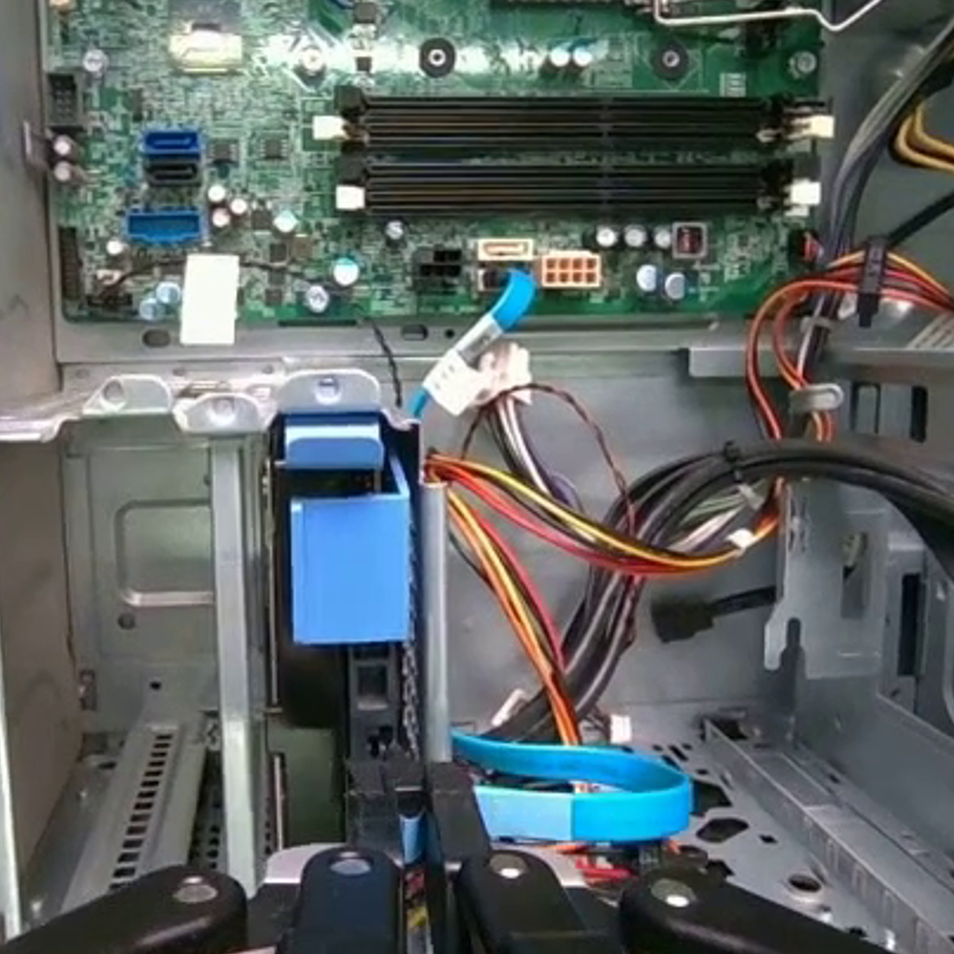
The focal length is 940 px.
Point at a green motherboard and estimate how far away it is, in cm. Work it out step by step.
Position in the image: (261, 29)
Edge pixels: (48, 93), (815, 93)
Size in pixels = 815 − 48 = 767 px
Physical size ≈ 24.7 cm
Depth = focal length × physical size ÷ size in pixels = 940 × 24.7 ÷ 767 = 30.3 cm
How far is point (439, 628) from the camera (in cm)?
18.0
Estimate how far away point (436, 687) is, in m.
0.18
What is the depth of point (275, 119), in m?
0.29
